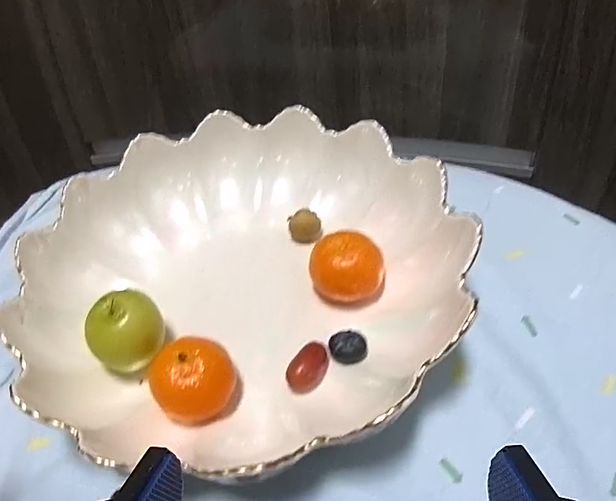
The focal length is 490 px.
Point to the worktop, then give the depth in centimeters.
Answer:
[549, 331], 27.9 centimeters

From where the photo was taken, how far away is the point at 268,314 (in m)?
0.305

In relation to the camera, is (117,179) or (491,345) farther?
(117,179)

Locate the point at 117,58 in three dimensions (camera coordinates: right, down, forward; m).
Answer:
(-0.232, -0.241, 0.533)

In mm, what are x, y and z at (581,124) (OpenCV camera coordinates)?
(304, -153, 477)

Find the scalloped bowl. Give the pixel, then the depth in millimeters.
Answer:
[92,220], 332 millimeters

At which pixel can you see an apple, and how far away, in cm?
(124,328), 25.5 cm

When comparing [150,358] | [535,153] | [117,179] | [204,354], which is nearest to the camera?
[204,354]

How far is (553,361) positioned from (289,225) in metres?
0.199

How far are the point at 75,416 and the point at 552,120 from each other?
0.528 m

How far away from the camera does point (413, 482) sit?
0.723ft

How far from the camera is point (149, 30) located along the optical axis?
50.2 cm

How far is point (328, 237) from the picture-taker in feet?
0.983

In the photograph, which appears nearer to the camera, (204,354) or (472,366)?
(204,354)

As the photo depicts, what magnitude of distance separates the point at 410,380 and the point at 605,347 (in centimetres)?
15.2

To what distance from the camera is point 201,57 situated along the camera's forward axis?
52.1cm

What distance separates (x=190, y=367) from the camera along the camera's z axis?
23.8 centimetres

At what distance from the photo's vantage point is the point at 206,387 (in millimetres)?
237

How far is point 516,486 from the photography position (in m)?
0.088

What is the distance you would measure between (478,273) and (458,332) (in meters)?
0.123
